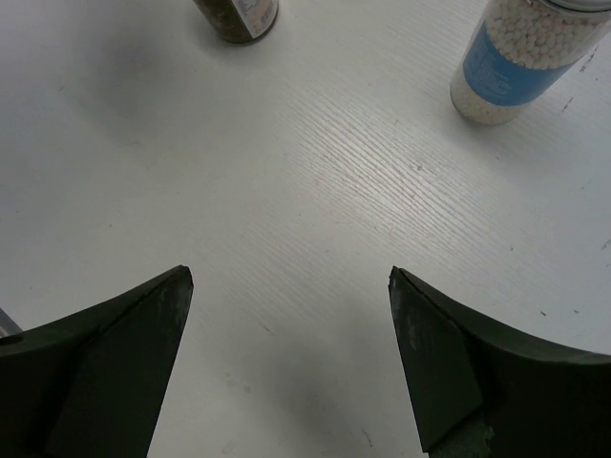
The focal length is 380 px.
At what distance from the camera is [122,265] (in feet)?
1.102

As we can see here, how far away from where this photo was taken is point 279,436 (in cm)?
30.3

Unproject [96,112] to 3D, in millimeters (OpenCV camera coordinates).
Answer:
(-197, -115, 349)

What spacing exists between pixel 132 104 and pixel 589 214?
0.389 m

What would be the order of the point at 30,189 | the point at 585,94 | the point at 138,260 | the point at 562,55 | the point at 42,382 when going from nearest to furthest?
the point at 42,382 → the point at 562,55 → the point at 585,94 → the point at 138,260 → the point at 30,189

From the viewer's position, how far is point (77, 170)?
34.9cm

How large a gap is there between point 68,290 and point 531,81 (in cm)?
40.0

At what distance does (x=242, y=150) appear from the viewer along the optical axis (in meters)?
0.320

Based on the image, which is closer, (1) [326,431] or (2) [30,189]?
(1) [326,431]

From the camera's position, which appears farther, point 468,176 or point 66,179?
point 66,179

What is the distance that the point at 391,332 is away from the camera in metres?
0.291

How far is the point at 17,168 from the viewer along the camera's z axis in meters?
0.362

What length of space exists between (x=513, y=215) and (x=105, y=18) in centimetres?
40.2

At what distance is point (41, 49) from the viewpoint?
363 mm

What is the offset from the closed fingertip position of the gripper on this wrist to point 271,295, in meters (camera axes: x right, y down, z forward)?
(-0.022, 0.034, 0.160)

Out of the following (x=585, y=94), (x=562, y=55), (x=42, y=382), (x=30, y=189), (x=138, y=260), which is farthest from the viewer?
(x=30, y=189)

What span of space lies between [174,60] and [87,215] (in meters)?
0.163

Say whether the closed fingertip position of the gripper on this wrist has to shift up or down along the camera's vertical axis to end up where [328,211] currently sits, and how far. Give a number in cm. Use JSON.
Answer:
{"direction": "up", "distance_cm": 3.5}

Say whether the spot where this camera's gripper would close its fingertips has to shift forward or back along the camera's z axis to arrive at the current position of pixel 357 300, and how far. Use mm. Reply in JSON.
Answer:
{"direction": "forward", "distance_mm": 147}

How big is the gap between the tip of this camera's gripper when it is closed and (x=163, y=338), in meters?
0.052

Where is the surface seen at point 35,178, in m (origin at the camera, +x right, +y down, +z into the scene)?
(-0.261, -0.054, 0.357)

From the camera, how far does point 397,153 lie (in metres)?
0.297

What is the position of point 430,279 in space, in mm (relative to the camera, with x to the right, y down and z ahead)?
(96, 34, 288)

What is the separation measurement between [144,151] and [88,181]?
0.064 m

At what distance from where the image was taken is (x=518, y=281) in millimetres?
276

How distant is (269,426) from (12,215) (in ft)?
1.035

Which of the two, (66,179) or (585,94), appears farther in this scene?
(66,179)
